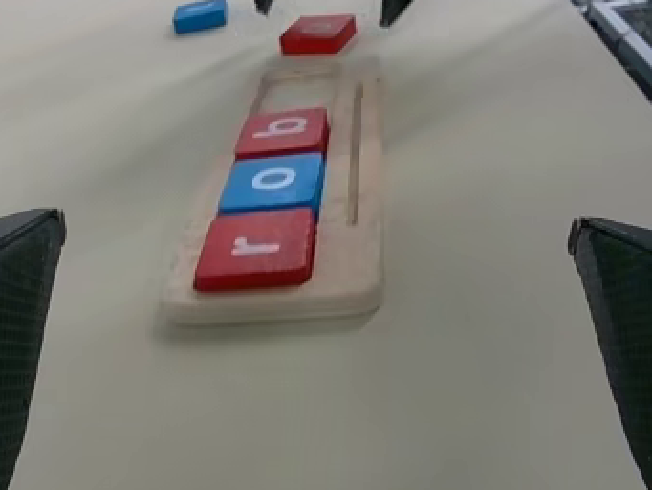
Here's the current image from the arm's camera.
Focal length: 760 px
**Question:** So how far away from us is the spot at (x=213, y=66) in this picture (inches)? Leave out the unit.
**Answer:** 14.8

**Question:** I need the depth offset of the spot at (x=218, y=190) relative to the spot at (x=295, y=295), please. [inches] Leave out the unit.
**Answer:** 2.1

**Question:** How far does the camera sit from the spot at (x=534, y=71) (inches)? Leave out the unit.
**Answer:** 12.1

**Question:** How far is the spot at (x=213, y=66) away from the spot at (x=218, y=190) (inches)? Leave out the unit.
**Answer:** 5.5

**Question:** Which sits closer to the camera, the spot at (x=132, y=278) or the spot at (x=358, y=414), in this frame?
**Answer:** spot at (x=358, y=414)

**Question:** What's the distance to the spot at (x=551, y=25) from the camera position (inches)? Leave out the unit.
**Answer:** 13.4

